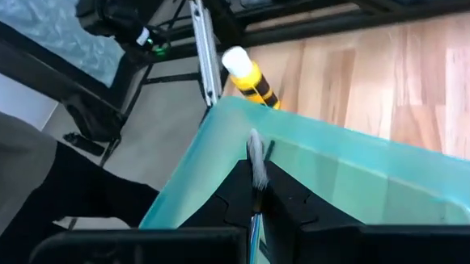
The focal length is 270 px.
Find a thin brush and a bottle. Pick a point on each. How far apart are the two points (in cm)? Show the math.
Thin brush: at (258, 174), depth ≈ 9.2 cm
Bottle: at (246, 75), depth ≈ 28.6 cm
Offset in the image plane ≈ 7.5 cm
Depth offset = 28.6 − 9.2 = 19.4 cm
Distance = √(offset in the image plane² + depth offset²) = √(7.5² + 19.4²) = 20.8 cm
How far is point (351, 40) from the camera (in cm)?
33.4
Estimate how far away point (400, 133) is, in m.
0.253
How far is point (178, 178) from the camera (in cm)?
29.3
